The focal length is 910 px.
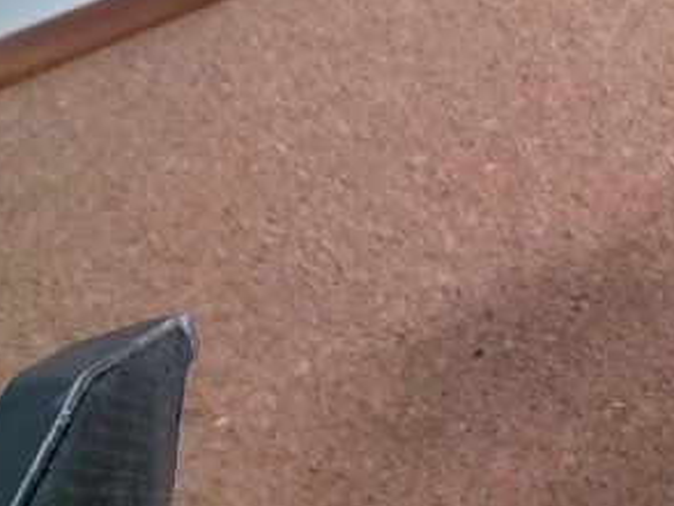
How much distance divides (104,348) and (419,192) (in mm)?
132

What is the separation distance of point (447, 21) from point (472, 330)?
3.77 inches

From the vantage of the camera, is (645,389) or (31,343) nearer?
(645,389)

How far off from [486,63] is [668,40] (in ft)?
0.151

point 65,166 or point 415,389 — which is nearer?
point 415,389

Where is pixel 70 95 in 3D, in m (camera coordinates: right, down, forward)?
(-0.071, -0.042, 0.252)

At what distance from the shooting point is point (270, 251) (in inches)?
8.17

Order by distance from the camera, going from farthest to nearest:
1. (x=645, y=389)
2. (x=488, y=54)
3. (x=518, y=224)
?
(x=488, y=54)
(x=518, y=224)
(x=645, y=389)

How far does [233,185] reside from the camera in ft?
0.728

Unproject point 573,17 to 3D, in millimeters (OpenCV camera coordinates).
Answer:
(62, -62, 234)

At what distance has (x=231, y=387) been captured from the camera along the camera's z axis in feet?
0.620

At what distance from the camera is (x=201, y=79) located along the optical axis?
0.808ft

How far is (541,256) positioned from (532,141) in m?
0.034

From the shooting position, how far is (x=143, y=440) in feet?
0.284

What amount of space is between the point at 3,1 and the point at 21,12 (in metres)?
0.010

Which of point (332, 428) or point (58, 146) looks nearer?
point (332, 428)

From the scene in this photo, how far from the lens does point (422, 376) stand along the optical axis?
0.181 meters

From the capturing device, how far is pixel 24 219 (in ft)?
0.750

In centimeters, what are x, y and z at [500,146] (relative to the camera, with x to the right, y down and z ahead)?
(3.9, -2.5, 21.3)

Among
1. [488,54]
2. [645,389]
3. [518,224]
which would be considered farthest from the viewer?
[488,54]

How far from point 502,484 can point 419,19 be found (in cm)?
13.2

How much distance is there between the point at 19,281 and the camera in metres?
0.217

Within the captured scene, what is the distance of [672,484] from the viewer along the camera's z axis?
0.158 metres
